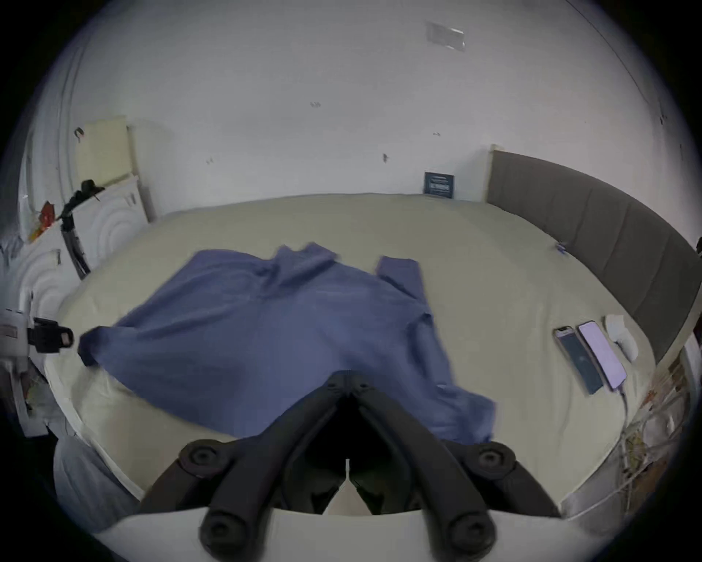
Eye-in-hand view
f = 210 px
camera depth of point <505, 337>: 9.6 in
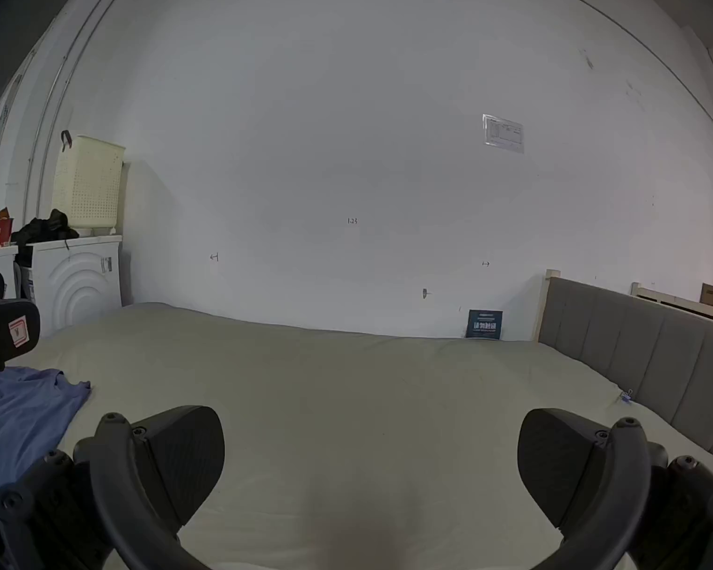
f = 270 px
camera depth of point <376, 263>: 44.1 in
